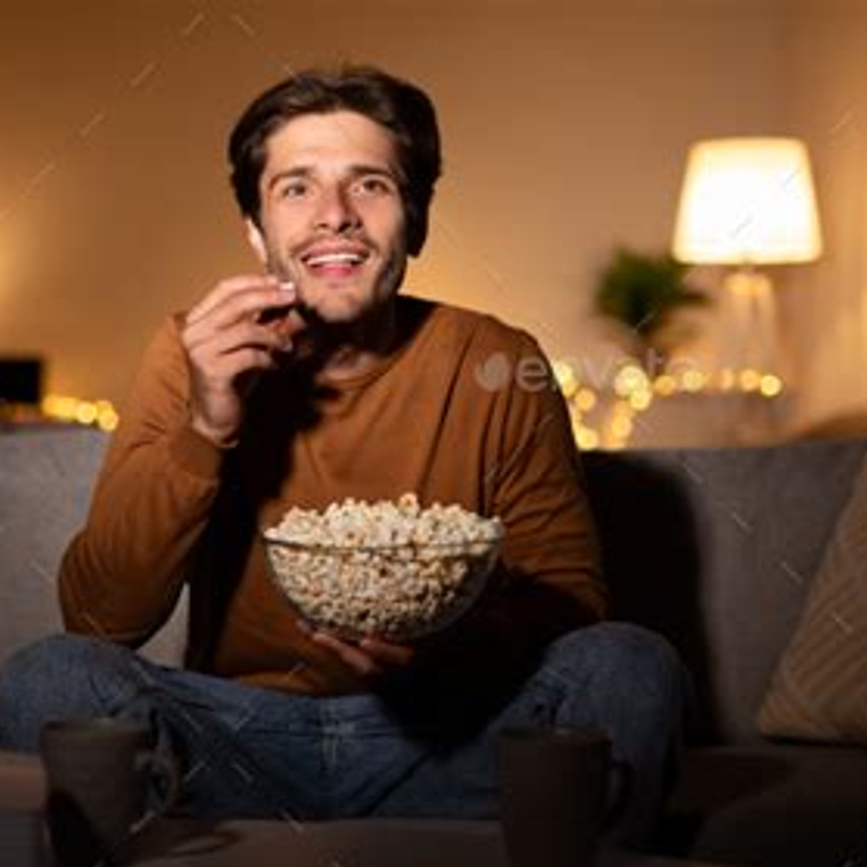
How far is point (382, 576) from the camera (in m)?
1.20
